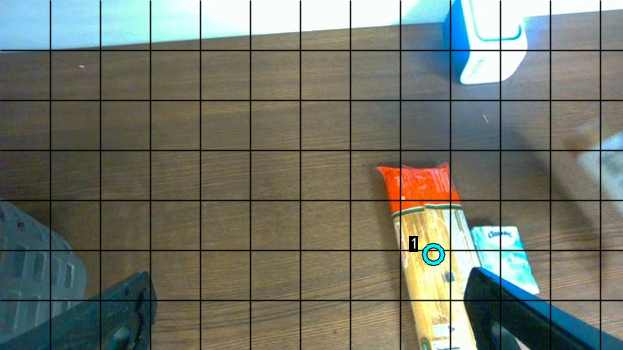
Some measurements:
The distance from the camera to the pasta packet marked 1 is 0.34 m.
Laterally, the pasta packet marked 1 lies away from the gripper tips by 0.13 m right.
